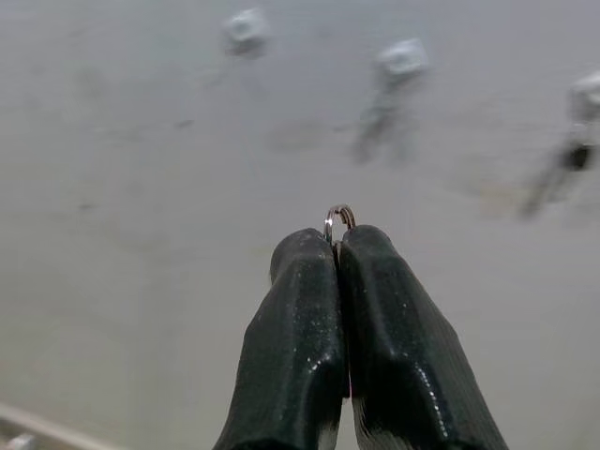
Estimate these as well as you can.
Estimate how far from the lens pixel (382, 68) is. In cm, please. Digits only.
47.1
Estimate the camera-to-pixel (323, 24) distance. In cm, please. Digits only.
47.9
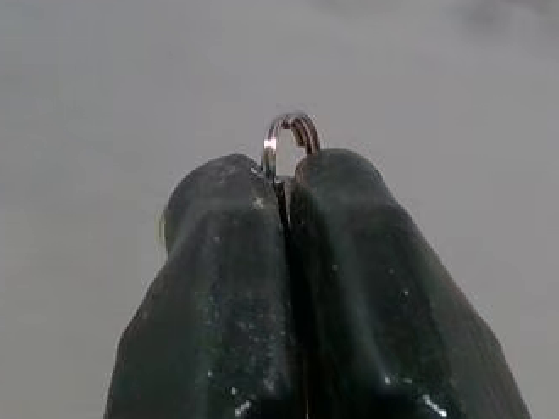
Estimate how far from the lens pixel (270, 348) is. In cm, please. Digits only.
6.2
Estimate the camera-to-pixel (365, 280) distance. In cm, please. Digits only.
6.6
